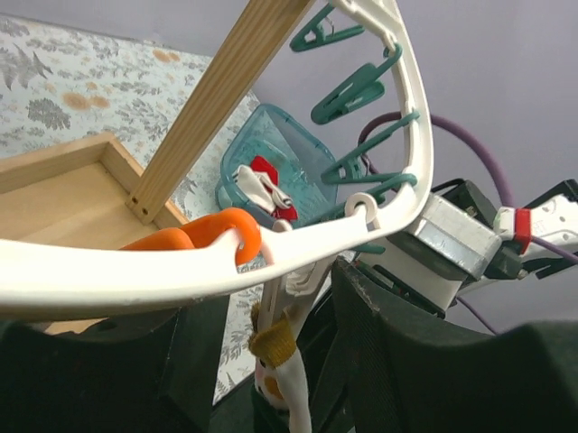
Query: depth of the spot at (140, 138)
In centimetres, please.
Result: About 63.1cm.
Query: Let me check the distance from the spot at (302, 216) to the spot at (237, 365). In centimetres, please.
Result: About 39.1cm.
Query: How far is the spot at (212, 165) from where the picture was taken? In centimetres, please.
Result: About 71.5cm.
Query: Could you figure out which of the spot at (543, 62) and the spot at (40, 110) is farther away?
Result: The spot at (543, 62).
